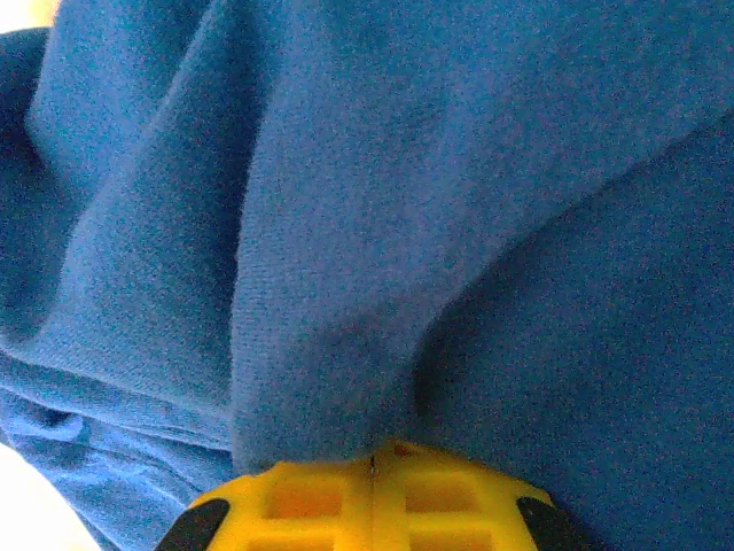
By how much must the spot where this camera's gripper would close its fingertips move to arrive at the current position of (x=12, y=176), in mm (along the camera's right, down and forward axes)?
(-84, -60, 11)

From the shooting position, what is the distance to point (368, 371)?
0.07 m

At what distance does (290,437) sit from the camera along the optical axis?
69 millimetres

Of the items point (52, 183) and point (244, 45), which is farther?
point (52, 183)

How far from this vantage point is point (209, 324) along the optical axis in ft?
0.27

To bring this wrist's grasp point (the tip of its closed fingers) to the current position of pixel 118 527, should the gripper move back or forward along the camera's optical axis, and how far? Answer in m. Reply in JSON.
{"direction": "forward", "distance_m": 0.054}

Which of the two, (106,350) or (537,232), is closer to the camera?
(537,232)

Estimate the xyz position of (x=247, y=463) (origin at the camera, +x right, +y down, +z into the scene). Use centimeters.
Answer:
(-1.9, 3.0, 7.3)

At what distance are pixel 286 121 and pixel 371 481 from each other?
0.180ft

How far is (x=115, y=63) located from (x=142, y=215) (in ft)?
0.11

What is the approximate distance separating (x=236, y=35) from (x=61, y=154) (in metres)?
0.06

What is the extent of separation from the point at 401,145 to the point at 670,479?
2.21 inches

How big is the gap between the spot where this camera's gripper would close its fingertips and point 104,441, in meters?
0.10

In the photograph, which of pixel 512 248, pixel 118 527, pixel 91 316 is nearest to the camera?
pixel 512 248

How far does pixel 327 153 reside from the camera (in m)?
0.06

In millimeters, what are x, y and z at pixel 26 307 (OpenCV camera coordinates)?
(-77, 6, 101)

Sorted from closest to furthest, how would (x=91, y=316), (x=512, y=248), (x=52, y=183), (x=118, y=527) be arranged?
(x=512, y=248) < (x=91, y=316) < (x=52, y=183) < (x=118, y=527)

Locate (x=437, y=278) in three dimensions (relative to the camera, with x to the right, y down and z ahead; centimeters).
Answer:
(1.0, 0.0, 6.1)

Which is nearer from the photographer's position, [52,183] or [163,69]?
[163,69]

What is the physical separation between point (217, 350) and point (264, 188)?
0.113ft

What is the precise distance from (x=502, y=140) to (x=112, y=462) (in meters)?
0.15

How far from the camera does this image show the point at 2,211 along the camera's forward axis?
103 millimetres

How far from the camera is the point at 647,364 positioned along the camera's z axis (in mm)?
60

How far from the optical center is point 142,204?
0.07 meters

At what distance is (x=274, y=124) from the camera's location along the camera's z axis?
0.213 feet

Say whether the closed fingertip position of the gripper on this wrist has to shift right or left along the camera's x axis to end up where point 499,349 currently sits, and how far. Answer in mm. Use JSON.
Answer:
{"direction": "right", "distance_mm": 19}

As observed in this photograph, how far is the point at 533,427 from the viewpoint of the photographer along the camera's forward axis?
6.7 cm
